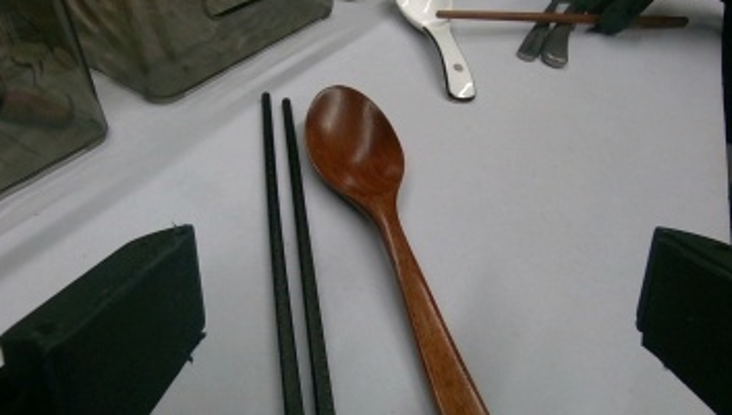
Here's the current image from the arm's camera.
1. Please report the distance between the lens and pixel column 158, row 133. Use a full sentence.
The distance from the camera to pixel column 158, row 133 is 203mm.
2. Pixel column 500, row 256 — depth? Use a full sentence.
Seen from the camera, pixel column 500, row 256 lies at a depth of 179mm.
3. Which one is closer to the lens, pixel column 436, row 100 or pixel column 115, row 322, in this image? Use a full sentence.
Out of pixel column 436, row 100 and pixel column 115, row 322, closest to the camera is pixel column 115, row 322.
